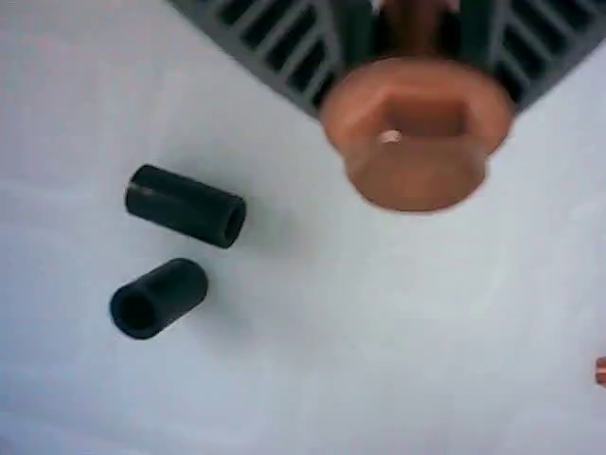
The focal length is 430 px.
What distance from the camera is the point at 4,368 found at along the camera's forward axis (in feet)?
0.77

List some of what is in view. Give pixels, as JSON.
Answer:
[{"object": "copper bolt", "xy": [417, 142]}, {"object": "white sheet", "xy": [379, 360]}]
